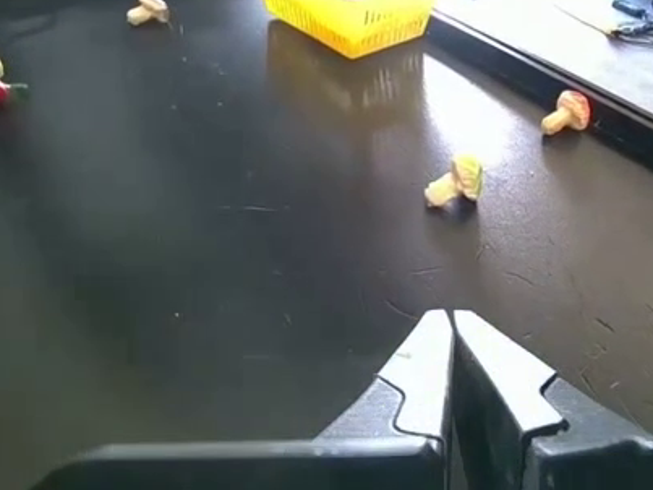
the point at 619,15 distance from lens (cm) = 268.2
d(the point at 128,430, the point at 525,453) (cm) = 19.7
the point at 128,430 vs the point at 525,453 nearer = point at 525,453
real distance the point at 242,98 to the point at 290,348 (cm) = 23.0
